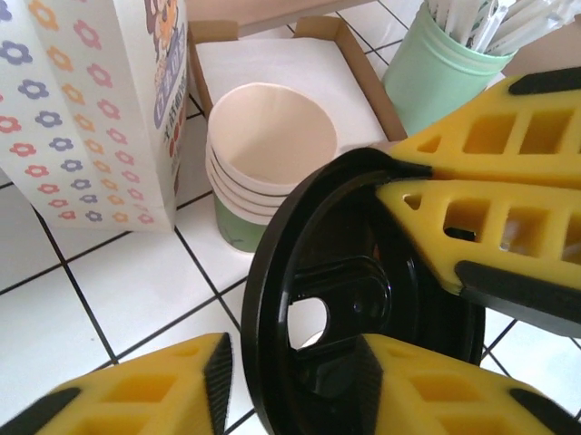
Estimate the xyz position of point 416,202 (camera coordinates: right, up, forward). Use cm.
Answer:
(3.5, 0.5, 9.8)

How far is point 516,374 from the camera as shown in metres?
0.365

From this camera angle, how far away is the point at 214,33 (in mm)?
435

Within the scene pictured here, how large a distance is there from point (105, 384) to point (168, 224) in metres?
0.285

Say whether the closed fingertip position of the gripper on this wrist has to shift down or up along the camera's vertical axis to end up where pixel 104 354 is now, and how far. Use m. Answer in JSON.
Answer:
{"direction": "down", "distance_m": 0.078}

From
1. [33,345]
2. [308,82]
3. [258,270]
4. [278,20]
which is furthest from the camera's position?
[278,20]

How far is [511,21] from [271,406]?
38.4 centimetres

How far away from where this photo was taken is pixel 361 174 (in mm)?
97

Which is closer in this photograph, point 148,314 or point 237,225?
point 237,225

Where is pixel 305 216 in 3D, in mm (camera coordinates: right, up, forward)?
(4, 1, 86)

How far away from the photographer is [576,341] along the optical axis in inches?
15.64

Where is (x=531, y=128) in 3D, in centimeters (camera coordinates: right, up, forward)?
(5.8, 2.2, 8.5)

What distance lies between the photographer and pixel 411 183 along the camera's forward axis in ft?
0.322

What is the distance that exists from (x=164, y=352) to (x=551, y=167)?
93 mm

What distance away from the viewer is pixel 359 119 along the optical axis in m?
0.439

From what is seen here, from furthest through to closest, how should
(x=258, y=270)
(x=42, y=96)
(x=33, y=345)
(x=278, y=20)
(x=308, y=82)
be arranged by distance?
(x=278, y=20)
(x=308, y=82)
(x=33, y=345)
(x=42, y=96)
(x=258, y=270)

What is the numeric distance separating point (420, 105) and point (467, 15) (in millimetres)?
102

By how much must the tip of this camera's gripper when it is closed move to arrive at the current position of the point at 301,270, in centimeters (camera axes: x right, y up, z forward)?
(0.2, 1.9, 1.3)

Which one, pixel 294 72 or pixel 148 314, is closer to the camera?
pixel 148 314

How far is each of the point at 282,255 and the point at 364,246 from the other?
0.155ft

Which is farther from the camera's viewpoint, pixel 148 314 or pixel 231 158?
pixel 148 314

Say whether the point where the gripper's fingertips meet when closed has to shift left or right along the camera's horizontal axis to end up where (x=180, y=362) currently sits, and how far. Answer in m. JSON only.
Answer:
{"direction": "left", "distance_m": 0.024}

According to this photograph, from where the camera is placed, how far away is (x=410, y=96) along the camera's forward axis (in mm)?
401

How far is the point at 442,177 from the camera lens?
0.096 m

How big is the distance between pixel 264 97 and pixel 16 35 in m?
0.145

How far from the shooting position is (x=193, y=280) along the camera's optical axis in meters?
0.339

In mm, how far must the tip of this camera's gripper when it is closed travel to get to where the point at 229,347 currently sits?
17
